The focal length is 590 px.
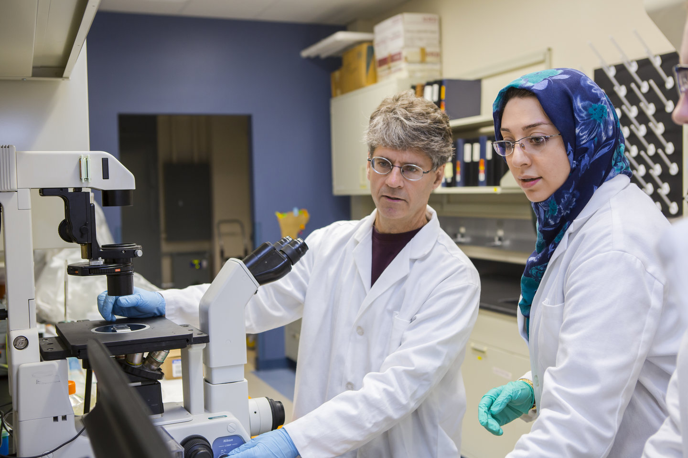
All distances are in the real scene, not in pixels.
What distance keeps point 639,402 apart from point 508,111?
554mm

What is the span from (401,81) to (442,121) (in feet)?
8.16

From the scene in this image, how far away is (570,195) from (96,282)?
261 cm

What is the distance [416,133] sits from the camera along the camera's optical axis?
1.37 meters

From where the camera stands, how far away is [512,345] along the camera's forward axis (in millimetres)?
2689

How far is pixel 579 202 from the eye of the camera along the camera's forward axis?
41.6 inches

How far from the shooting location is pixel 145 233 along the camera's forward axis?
20.2ft

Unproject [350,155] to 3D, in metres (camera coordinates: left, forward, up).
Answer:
(-0.05, 4.45, 0.56)

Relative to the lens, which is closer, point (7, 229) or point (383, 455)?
point (7, 229)

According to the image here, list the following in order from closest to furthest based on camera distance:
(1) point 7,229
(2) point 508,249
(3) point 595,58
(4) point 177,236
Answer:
(1) point 7,229
(3) point 595,58
(2) point 508,249
(4) point 177,236

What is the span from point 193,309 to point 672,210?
203 cm

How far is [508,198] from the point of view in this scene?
345 cm

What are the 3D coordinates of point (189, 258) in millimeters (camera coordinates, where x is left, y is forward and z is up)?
(1725, 6555, -328)

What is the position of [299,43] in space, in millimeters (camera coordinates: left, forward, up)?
(357, 4738, 1502)

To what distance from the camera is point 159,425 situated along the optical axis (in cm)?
97

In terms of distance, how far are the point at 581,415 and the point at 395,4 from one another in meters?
3.99

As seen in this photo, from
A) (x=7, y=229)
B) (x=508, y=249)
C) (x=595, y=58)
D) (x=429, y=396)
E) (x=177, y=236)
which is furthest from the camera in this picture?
(x=177, y=236)

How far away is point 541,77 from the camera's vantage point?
106cm

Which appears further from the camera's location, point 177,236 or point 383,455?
point 177,236

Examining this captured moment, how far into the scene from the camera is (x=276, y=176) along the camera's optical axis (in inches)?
186

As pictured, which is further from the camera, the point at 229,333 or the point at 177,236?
the point at 177,236

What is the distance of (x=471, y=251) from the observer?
3775 mm

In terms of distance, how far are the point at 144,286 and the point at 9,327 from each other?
6.71 feet
